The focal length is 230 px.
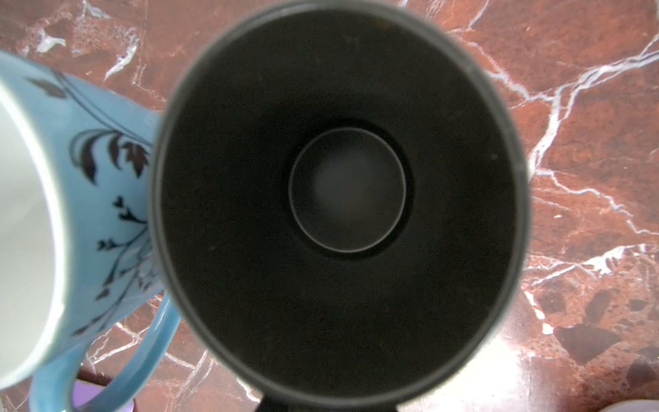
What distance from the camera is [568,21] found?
117 mm

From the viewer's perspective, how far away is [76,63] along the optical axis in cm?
16.0

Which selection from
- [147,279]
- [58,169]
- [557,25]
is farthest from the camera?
[557,25]

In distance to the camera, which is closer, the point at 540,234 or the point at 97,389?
the point at 540,234

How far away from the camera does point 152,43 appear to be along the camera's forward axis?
150 millimetres

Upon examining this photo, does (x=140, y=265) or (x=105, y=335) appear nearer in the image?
(x=140, y=265)

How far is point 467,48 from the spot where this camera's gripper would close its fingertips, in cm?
15.4

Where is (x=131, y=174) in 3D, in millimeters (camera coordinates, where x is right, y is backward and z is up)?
(-53, -62, 8)

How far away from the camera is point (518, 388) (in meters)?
0.14

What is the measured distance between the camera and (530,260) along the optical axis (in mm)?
132

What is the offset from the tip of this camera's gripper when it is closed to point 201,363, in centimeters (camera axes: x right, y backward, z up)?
(-9.5, -7.9, -6.0)

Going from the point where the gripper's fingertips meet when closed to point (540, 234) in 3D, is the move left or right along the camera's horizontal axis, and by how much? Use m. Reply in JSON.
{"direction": "right", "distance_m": 0.120}

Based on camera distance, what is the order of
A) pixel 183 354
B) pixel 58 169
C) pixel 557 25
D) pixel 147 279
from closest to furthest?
1. pixel 58 169
2. pixel 147 279
3. pixel 557 25
4. pixel 183 354

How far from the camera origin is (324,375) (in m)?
0.06

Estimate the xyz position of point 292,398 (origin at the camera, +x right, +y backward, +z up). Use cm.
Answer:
(-0.8, -5.4, -4.2)

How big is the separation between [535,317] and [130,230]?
0.648 feet

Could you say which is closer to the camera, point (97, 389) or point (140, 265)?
point (140, 265)

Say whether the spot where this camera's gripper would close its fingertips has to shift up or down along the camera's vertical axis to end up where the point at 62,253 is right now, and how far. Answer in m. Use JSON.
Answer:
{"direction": "up", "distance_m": 0.041}

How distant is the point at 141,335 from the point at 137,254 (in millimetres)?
168

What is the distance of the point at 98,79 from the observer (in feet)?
0.52

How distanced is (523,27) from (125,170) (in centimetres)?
18.3

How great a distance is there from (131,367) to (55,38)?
0.689 feet

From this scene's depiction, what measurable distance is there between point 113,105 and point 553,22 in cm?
19.5

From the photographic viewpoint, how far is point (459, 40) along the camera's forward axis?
125 mm

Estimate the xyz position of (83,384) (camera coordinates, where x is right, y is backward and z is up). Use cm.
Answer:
(-19.7, -18.6, -13.5)

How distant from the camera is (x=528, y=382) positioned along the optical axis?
140 millimetres

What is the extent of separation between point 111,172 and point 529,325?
0.20m
